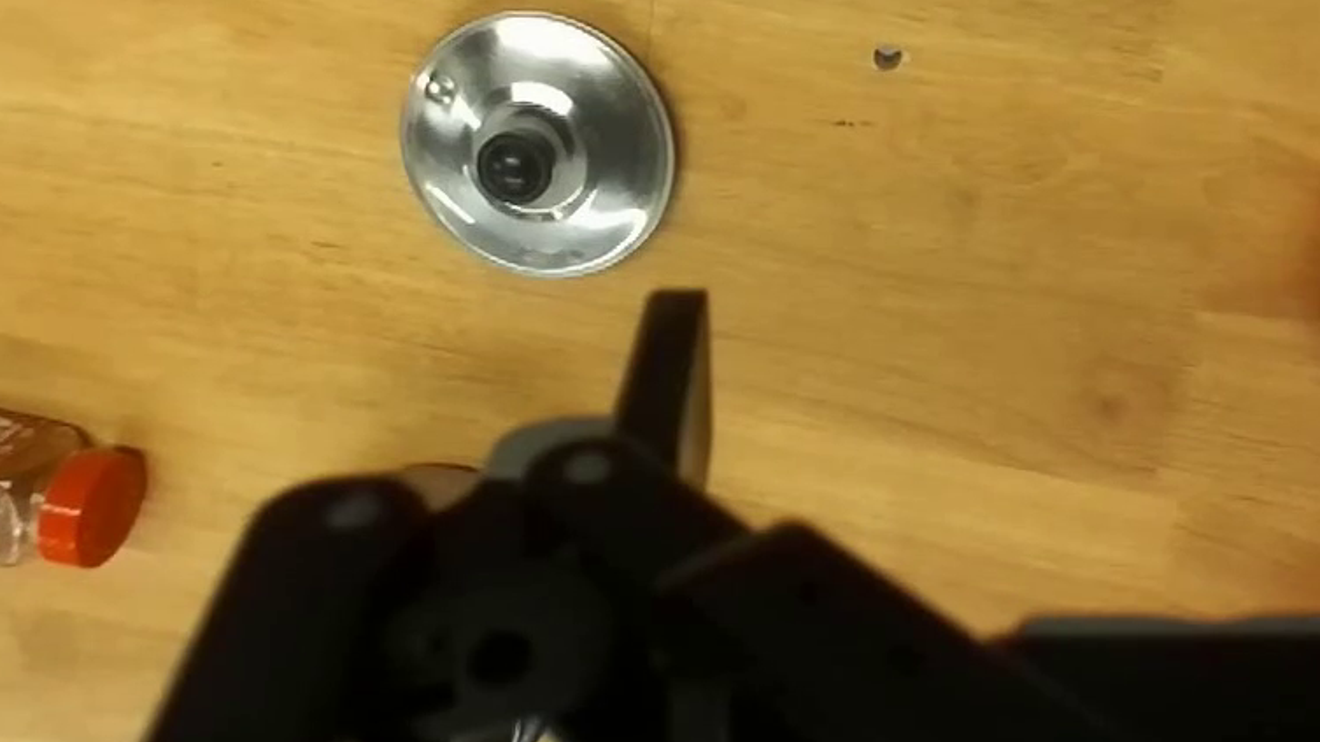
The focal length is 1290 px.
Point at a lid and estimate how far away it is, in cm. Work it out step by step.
Location: (93, 499)
Endpoints: (72, 563), (107, 447)
Size in the image = sqrt((107 - 72)**2 + (563 - 447)**2) = 121 px
Real size ~ 4.3 cm
Distance = focal length * real size / size in the image = 1290 * 4.3 / 121 = 45.8 cm
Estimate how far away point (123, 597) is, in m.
0.533
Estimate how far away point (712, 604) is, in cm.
8.9
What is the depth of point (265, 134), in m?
0.455
